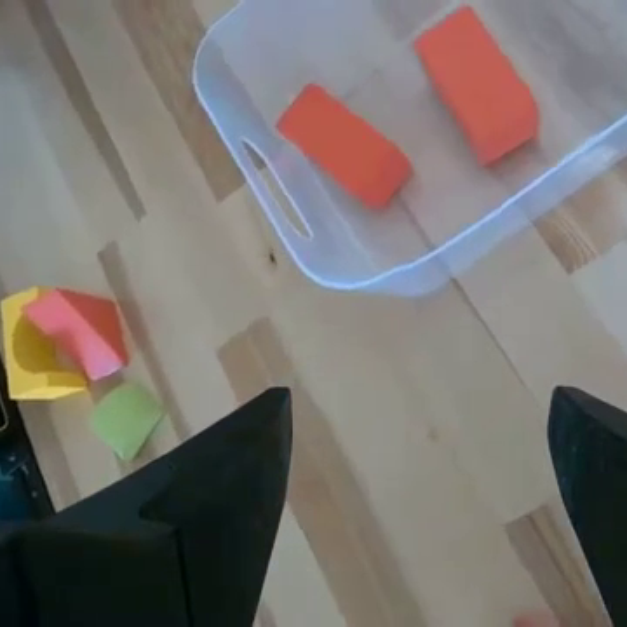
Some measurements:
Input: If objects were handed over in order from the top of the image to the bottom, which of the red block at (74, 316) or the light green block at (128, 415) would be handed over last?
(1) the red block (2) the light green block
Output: (2)
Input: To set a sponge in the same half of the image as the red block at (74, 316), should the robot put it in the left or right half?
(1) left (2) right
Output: (1)
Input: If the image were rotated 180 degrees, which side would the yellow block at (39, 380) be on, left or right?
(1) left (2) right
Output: (2)
